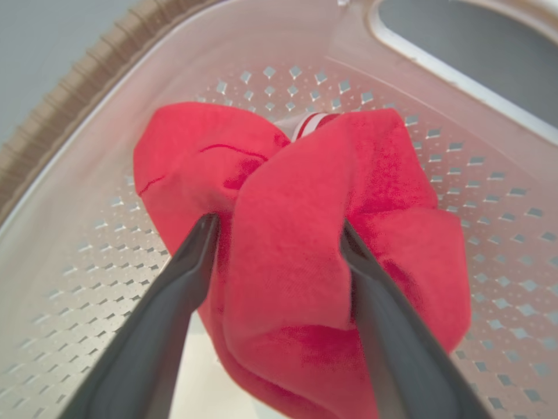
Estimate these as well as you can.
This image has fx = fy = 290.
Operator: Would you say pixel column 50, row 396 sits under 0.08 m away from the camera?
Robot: no
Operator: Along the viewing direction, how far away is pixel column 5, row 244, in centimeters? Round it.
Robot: 11 cm
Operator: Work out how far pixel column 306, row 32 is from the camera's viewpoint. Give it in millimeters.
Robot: 118 mm
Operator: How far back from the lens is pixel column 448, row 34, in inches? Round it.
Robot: 4 in
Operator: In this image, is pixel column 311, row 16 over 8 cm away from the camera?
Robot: yes
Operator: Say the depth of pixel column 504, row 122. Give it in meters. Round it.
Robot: 0.11 m
